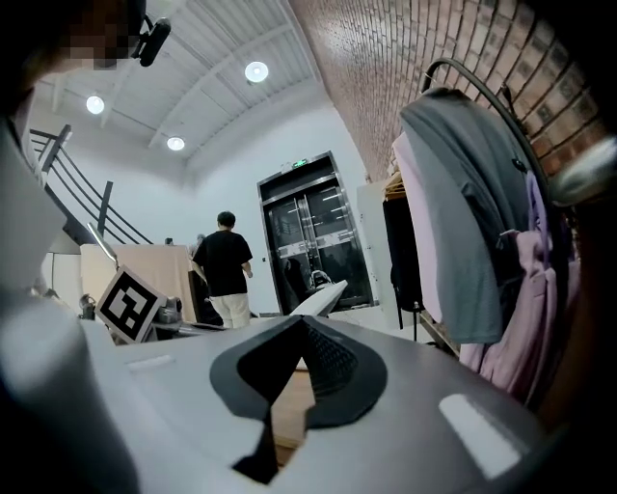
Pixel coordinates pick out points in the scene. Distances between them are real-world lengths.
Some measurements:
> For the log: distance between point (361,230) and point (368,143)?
It's about 1.48 metres.
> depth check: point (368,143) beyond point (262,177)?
No.
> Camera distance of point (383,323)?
Approximately 1.72 metres.
